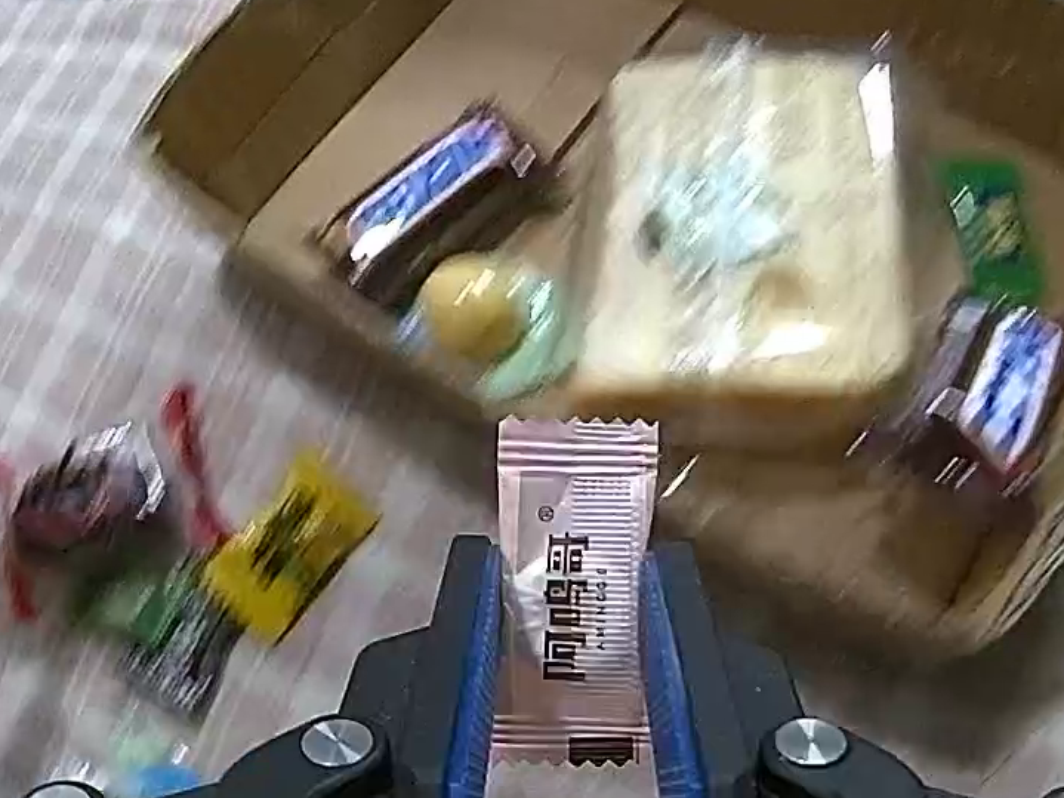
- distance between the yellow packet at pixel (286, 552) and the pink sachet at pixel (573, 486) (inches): 5
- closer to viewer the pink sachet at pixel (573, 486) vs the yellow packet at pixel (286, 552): pink sachet
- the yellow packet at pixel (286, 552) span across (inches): 1
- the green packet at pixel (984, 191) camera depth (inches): 9
